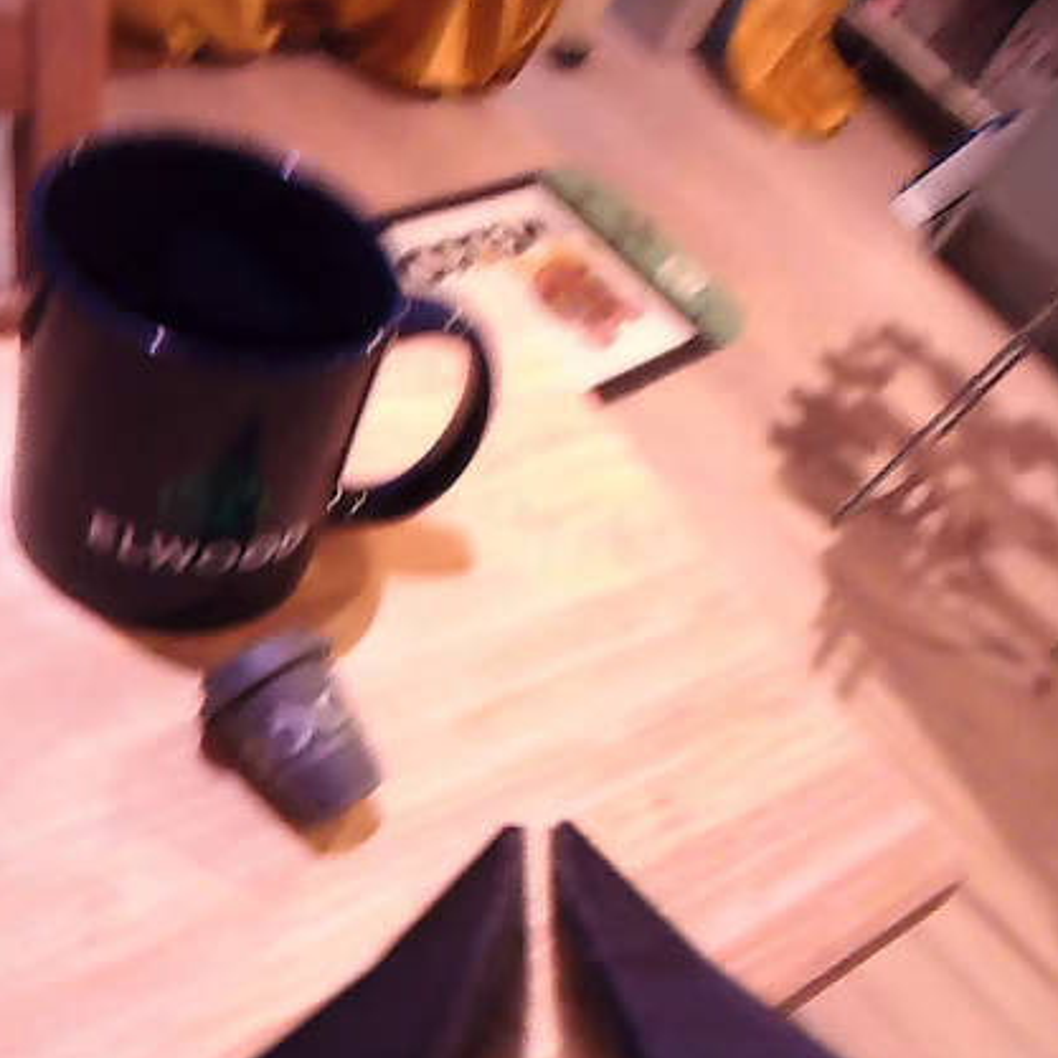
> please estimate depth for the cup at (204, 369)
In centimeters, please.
Depth: 22.9 cm.
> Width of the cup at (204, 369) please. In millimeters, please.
117 mm, roughly.
